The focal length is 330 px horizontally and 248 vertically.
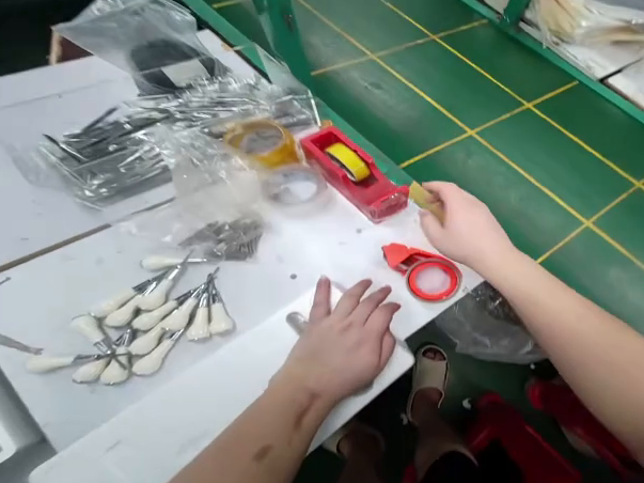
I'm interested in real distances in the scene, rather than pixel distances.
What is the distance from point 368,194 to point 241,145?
24.1 centimetres

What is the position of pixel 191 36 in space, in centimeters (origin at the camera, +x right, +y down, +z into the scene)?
(-20.8, -43.5, 55.7)

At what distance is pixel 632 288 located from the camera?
0.524 m

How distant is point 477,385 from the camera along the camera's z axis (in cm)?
118.8

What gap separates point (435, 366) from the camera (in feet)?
3.917

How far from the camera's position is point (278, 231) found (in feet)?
2.021

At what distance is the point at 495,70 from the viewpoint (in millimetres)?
749

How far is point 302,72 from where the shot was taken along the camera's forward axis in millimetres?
571

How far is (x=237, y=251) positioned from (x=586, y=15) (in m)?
1.007

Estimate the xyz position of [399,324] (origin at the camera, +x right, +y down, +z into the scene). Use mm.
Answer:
(122, 171, 546)

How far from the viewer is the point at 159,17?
53.1cm

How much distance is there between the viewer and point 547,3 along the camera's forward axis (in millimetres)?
560

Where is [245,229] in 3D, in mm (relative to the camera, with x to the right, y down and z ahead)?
(-114, -29, 603)

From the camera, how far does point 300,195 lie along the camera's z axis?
0.613 metres
